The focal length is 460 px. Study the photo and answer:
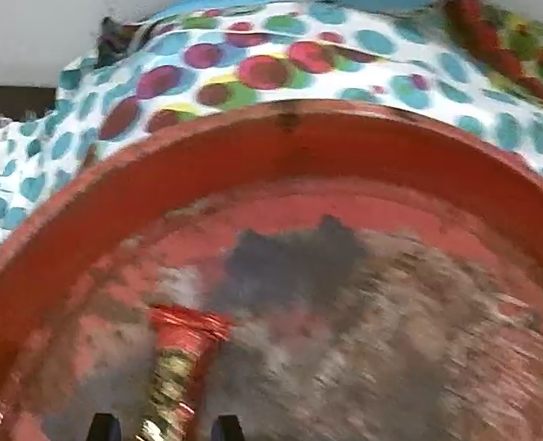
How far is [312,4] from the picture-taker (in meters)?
0.262

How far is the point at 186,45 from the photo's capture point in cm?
24.3

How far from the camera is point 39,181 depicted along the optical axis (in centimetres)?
29.6

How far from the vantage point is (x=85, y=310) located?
168mm

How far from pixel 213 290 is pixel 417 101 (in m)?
0.144

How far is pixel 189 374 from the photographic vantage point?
0.145m

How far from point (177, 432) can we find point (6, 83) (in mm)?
489

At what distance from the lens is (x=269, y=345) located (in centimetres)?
17.0

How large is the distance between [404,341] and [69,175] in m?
0.221

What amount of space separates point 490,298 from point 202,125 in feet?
0.481

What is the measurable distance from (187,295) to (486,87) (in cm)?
22.6

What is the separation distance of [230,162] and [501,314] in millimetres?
139

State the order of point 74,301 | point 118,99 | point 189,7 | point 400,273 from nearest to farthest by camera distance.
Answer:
point 74,301, point 400,273, point 118,99, point 189,7

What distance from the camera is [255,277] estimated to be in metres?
0.185

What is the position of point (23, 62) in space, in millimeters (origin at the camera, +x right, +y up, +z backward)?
(-258, 187, -432)

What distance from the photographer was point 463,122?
0.751 feet

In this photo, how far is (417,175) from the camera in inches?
8.31

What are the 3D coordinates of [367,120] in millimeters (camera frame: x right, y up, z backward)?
(42, 43, -193)

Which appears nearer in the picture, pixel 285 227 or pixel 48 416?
pixel 48 416

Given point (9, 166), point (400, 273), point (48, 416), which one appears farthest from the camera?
point (9, 166)

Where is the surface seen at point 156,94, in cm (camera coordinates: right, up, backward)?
(-5.6, 6.6, -22.4)

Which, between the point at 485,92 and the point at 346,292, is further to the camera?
the point at 485,92

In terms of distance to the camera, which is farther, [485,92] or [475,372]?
[485,92]
